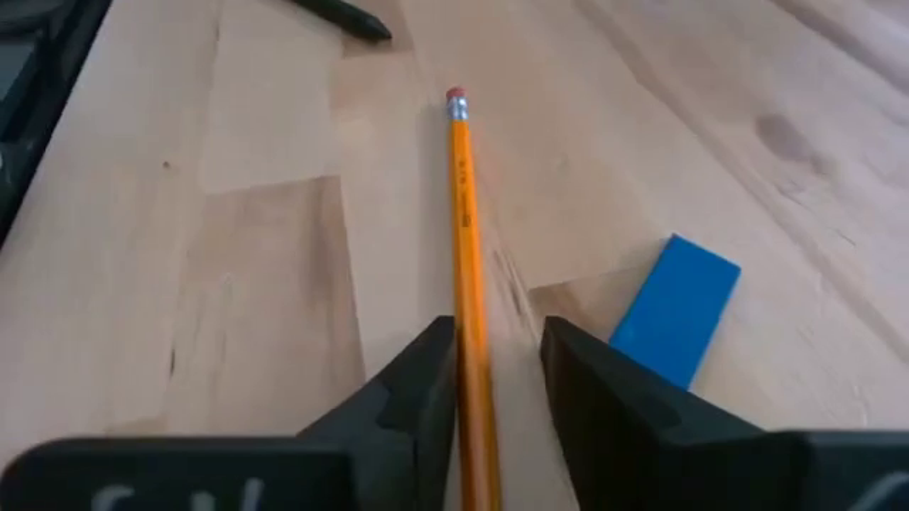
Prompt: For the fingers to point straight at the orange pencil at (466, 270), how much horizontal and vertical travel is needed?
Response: 0.4 in to the left, 0.6 in up.

